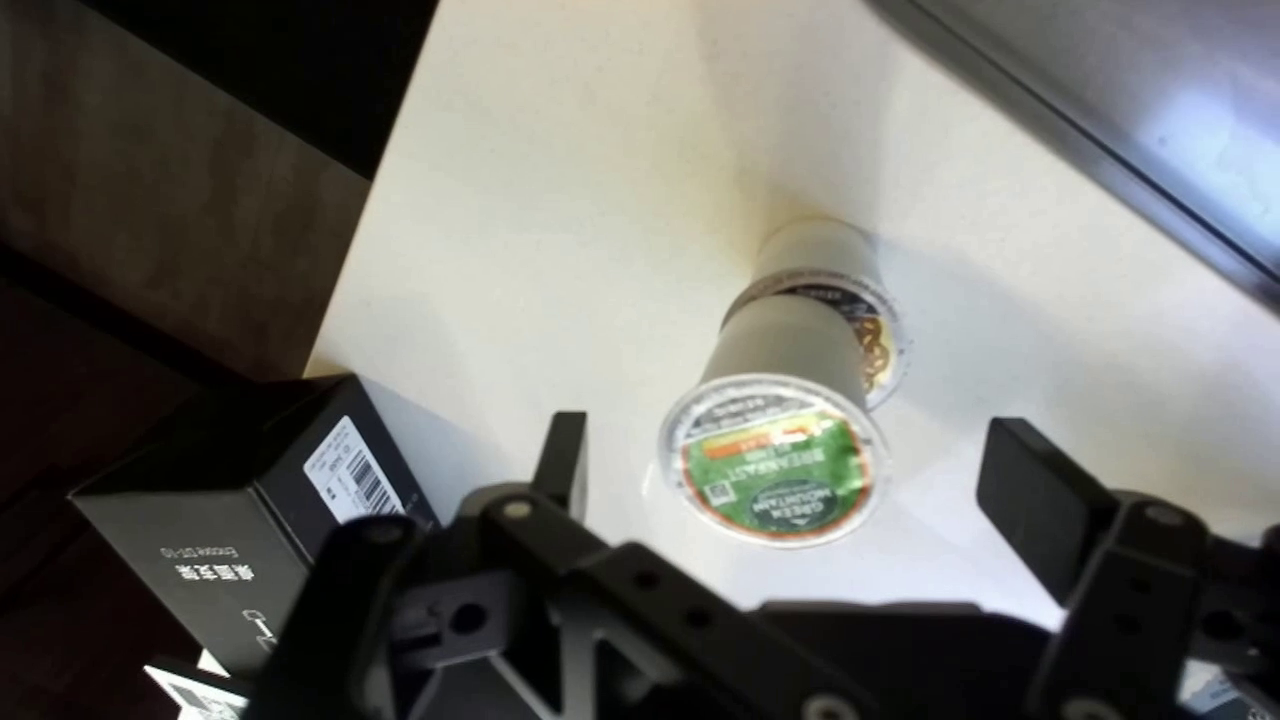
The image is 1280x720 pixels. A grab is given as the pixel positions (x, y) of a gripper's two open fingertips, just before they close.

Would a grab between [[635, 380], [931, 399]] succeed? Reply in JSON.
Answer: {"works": true}

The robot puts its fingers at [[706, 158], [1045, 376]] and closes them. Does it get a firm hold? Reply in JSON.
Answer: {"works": false, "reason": "slips"}

